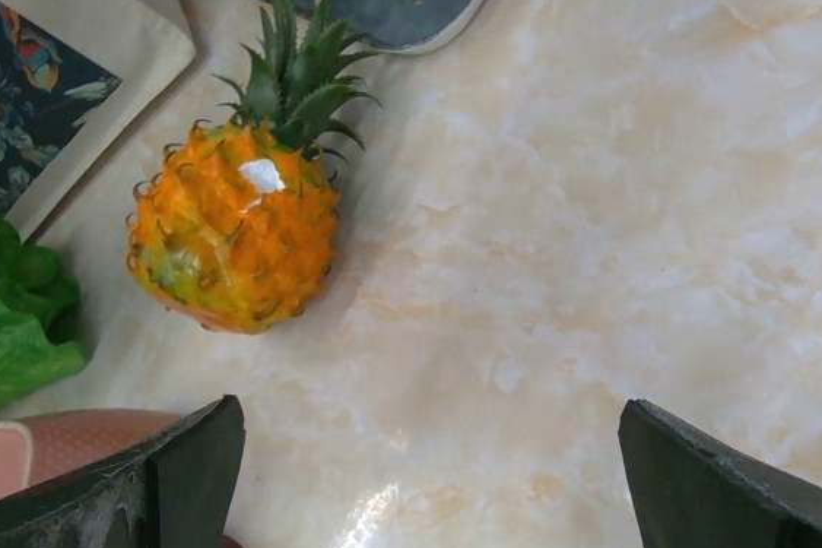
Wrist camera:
Question: Sliding the pineapple at column 235, row 214 straight sideways out of the frame, which way is the longer trip, left or right?
Answer: right

Question: Scrolling through this picture from its lower end, which of the pink mug at column 32, row 447 or the pineapple at column 235, row 214 do you come across first?
Answer: the pink mug

Question: If a box is put right beside the pineapple at column 235, row 214 on its right-hand side in the picture, is it horizontally closer to the pink mug at column 32, row 447 than the pineapple at column 235, row 214 is?
Answer: no

Question: To hold on to the pink mug at column 32, row 447 with a single half-width crop, which side should I cut away, right or left?
Answer: right

